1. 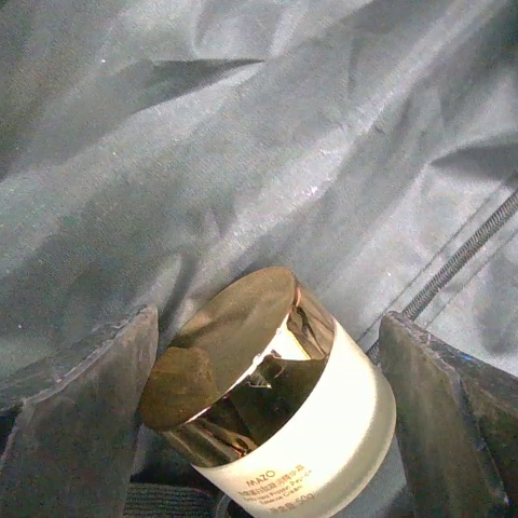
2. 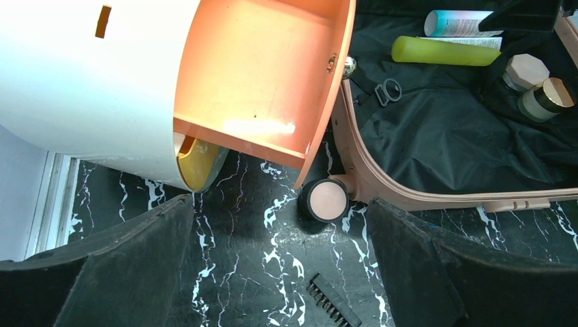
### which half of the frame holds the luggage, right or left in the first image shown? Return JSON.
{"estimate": "right"}

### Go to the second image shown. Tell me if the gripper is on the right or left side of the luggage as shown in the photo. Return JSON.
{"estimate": "left"}

